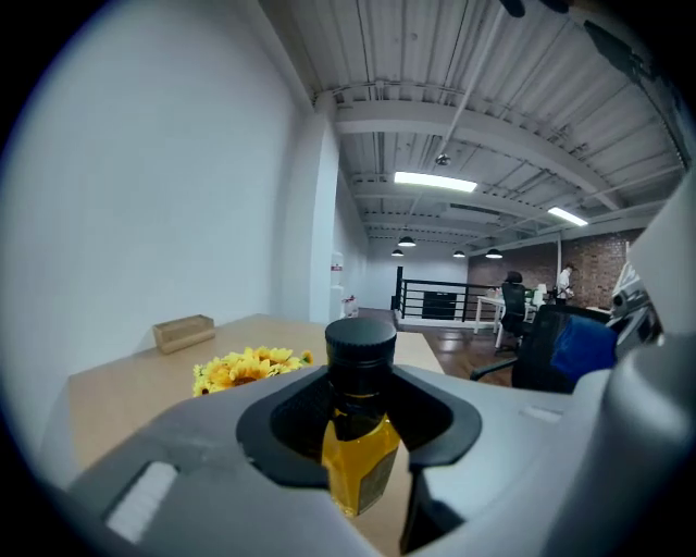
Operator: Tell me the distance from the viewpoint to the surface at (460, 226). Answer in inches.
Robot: approximately 155.7 in
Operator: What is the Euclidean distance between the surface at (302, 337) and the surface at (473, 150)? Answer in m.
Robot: approximately 2.998 m
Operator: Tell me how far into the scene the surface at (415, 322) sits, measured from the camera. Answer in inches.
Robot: approximately 127.2 in
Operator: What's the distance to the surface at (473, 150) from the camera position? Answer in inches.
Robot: approximately 63.8 in
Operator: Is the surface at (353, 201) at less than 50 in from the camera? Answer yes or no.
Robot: no
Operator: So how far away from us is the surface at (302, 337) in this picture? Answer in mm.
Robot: approximately 679 mm
